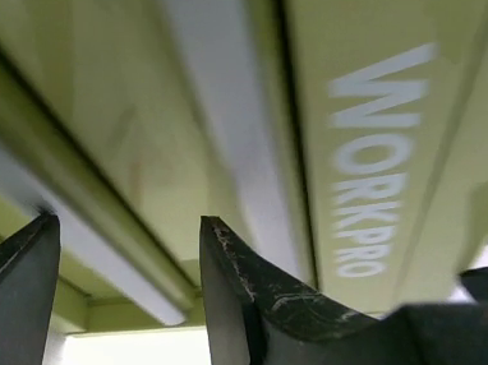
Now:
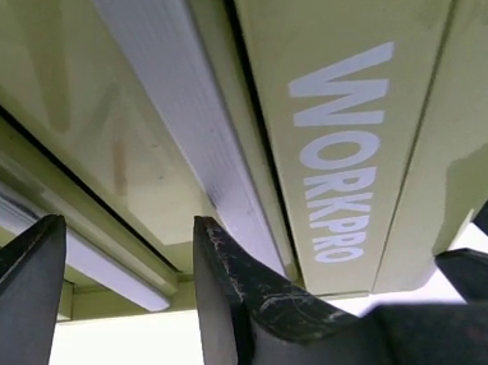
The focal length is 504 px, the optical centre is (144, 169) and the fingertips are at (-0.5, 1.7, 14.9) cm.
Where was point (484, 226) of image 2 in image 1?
out of view
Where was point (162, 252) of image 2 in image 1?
[182, 266]
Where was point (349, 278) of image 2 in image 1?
[368, 295]
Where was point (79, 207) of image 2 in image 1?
[107, 213]
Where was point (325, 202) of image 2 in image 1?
[352, 210]
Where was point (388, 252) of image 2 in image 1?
[410, 268]
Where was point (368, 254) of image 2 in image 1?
[389, 270]
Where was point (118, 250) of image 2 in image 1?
[141, 259]
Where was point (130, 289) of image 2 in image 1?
[149, 300]
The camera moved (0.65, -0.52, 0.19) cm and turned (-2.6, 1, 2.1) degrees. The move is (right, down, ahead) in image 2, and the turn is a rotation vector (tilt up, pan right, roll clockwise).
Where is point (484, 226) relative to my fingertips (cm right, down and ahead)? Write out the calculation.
In image 1: out of view, so can't triangulate
Estimated depth ≈ 21.6 cm
Right of the camera ≈ 14.8 cm
Down from the camera ≈ 2.5 cm
From the fingertips = (right, down, depth) − fingertips = (14.8, 2.5, 21.6) − (-0.5, 1.7, 14.9) = (15.3, 0.8, 6.7) cm
Between the fingers? no
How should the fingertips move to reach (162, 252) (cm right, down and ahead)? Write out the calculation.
In image 1: (182, 266)
Lens distortion: small
Corrected for the turn = (182, 266) rotated by (2.6, -1, -2.1) degrees = (176, 241)
Shift in x = 176 − 162 = 14 px
Pixels from centre = 176 − 144 = 32 px
Depth = (focal length × move right − pixels from centre × move ahead) ÷ shift = (504 × 0.65 − 32 × 0.19) ÷ 14 = (327.6 − 6.08) ÷ 14 = 321.52 ÷ 14 = 23.0 cm
Right of the camera = (x − centre x) × depth ÷ focal length = (162 − 144) × 23.0 ÷ 504 = 0.8 cm
Down from the camera = (y − centre y) × depth ÷ focal length = (252 − 169) × 23.0 ÷ 504 = 3.8 cm
From the fingertips = (right, down, depth) − fingertips = (0.8, 3.8, 23.0) − (-0.5, 1.7, 14.9) = (1.3, 2.1, 8.1) cm
Between the fingers? no
